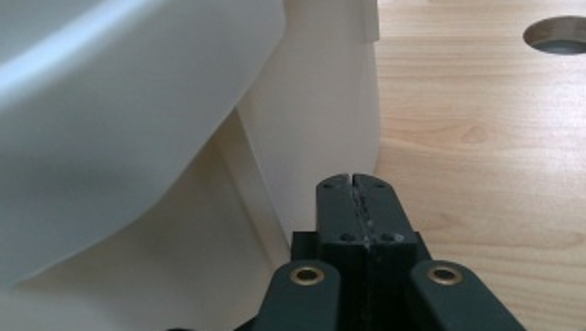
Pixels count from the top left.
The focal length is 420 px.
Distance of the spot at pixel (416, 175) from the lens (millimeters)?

200 millimeters

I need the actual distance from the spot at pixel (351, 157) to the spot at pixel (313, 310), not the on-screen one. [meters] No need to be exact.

0.12 meters

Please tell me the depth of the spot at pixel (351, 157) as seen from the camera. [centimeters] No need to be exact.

18 centimeters

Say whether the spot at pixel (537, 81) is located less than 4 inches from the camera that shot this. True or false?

false

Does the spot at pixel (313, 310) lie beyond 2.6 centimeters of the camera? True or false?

true

